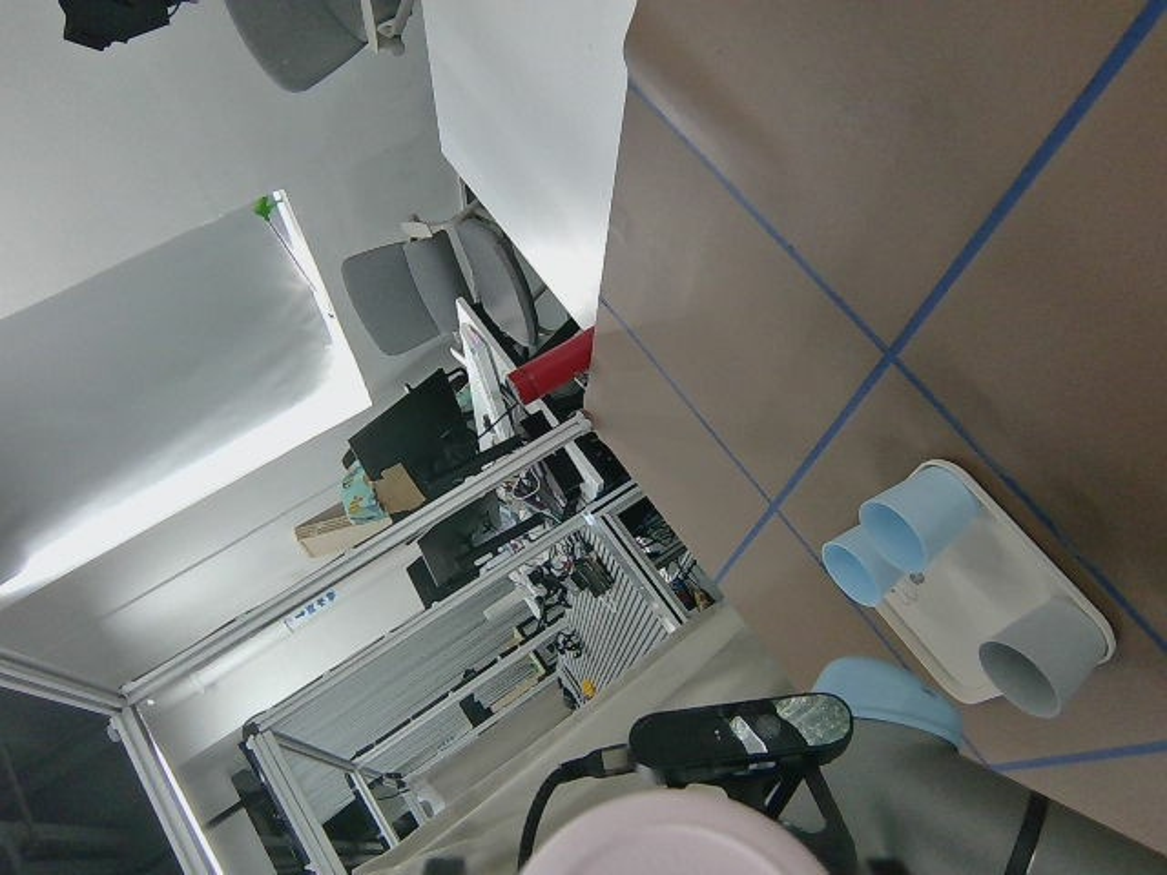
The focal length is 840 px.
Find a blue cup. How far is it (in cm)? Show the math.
Location: (921, 514)
Edge pixels: (879, 549), (958, 479)
Size in the image = sqrt((958 - 879)^2 + (549 - 479)^2) = 106 px
Actual size ≈ 9.5 cm
Depth = focal length * actual size / size in the image = 840 * 9.5 / 106 = 75.3 cm
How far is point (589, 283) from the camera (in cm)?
150.9
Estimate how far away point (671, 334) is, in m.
1.110
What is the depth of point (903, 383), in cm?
76.5
